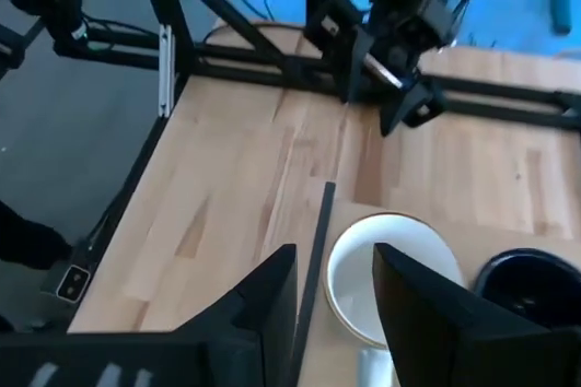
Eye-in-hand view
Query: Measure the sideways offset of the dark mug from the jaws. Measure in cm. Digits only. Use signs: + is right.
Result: 18.1
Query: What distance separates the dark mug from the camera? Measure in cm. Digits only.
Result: 30.3
